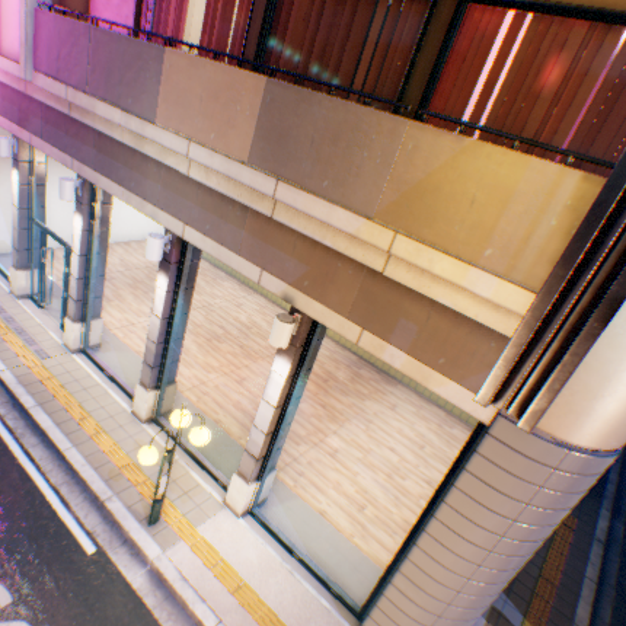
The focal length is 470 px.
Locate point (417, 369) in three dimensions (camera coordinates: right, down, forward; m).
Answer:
(1.19, 0.68, 5.72)

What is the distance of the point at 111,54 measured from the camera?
7.38 meters

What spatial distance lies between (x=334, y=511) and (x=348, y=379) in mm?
4960

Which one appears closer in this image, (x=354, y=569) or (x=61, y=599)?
(x=61, y=599)

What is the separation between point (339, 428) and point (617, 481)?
320 inches

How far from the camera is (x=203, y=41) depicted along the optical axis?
8.45m

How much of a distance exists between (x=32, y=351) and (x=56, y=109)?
5347 mm

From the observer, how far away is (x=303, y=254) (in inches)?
248

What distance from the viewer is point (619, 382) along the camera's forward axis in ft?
15.5

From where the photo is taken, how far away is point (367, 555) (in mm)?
8476

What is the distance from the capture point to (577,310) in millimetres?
2886

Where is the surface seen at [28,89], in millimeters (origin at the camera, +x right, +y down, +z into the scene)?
(-5957, -4663, 9172)

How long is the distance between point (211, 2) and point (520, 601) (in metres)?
12.0

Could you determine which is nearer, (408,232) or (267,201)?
(408,232)

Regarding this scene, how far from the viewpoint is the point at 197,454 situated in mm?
9039

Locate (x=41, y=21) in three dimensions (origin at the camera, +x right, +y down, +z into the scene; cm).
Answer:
(-510, -545, 829)

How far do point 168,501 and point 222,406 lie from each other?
3023mm

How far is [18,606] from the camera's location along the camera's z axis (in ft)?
19.3

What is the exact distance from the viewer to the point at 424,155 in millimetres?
4994

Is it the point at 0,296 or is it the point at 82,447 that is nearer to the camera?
the point at 82,447

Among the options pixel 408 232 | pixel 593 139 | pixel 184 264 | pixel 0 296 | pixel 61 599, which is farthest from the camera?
pixel 0 296

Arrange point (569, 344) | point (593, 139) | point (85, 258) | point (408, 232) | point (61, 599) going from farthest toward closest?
point (85, 258) > point (61, 599) > point (593, 139) > point (408, 232) > point (569, 344)

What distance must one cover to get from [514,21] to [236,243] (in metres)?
4.30
